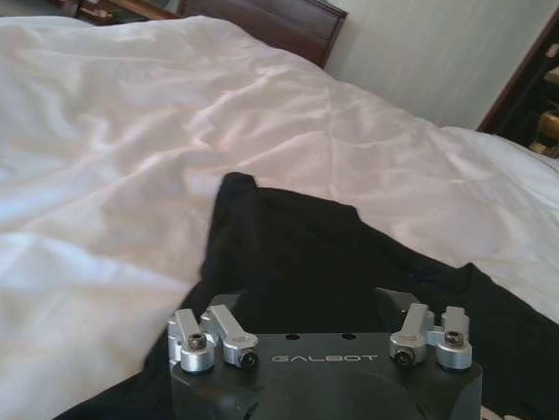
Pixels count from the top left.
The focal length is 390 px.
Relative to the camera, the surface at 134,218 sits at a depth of 30.1 centimeters.
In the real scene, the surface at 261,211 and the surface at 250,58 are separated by 85.9 centimeters, point to point.
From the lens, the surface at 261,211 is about 36.0 centimeters away.
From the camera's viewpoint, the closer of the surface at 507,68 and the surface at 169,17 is the surface at 169,17.
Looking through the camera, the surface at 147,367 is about 20.6 centimeters away.
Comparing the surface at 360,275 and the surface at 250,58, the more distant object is the surface at 250,58.
